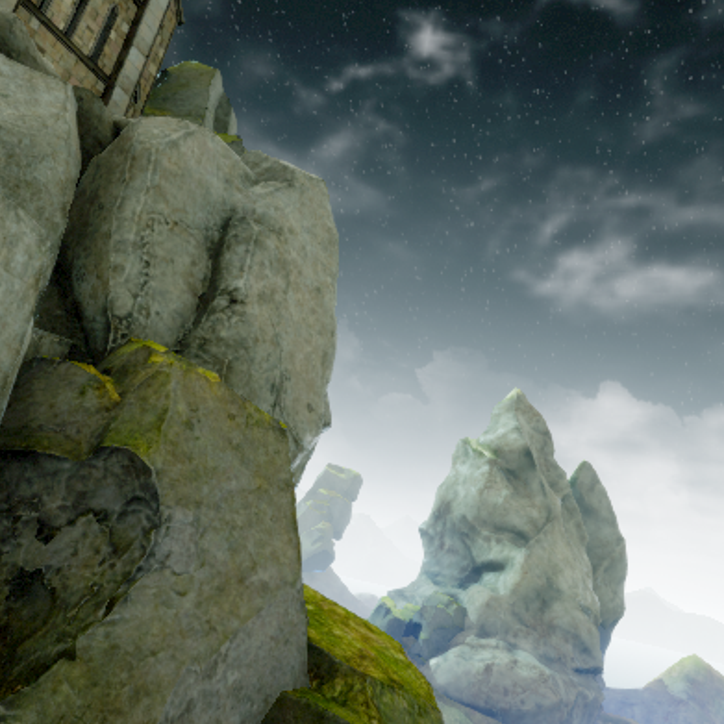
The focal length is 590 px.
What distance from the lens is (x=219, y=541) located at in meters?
9.37

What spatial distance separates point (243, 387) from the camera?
14110mm

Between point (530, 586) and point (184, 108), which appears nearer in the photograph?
point (184, 108)

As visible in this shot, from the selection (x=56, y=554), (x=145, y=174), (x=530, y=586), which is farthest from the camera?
(x=530, y=586)

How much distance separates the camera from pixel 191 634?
847 centimetres

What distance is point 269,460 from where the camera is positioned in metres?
10.9

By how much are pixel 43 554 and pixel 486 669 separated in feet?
141

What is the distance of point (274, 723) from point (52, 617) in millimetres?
3568

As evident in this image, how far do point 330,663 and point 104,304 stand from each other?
27.5 feet

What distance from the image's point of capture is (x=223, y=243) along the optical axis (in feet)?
49.3

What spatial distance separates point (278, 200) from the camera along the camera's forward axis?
1697 centimetres

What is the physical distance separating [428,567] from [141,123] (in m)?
53.2

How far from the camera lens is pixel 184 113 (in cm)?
2221

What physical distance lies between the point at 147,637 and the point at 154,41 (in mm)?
18899

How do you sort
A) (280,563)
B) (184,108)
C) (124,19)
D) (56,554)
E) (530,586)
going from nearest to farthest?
(56,554), (280,563), (124,19), (184,108), (530,586)

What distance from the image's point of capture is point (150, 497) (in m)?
8.82

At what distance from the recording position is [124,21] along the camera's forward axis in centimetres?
1865

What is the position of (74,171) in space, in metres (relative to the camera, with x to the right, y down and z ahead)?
(-6.36, -4.23, 12.40)

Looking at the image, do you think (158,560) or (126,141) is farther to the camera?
(126,141)

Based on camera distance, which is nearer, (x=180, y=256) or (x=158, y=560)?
(x=158, y=560)

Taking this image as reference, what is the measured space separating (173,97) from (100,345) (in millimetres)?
14634

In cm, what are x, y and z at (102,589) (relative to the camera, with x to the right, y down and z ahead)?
(-360, 310, 815)

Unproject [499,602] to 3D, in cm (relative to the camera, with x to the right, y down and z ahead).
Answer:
(1090, 1937, 5063)
